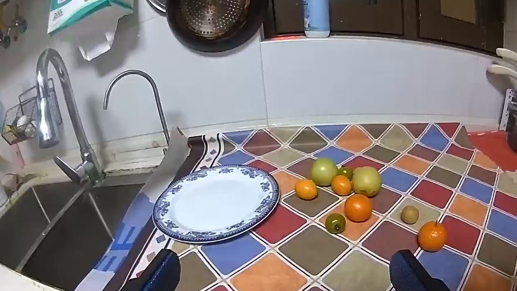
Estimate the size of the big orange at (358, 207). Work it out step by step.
Actual span ≈ 3.9 cm
Edges: (358, 194), (358, 221)
Apparent span = 221 − 194 = 27 px
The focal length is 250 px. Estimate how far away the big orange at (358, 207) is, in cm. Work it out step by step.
Distance from the camera = focal length × actual span / apparent span = 250 × 3.9 / 27 = 36.1 cm
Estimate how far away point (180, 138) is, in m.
0.558
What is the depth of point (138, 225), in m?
0.404
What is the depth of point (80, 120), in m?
0.489
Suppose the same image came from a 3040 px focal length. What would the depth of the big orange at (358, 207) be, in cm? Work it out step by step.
Distance from the camera = focal length × actual span / apparent span = 3040 × 3.9 / 27 = 439.1 cm
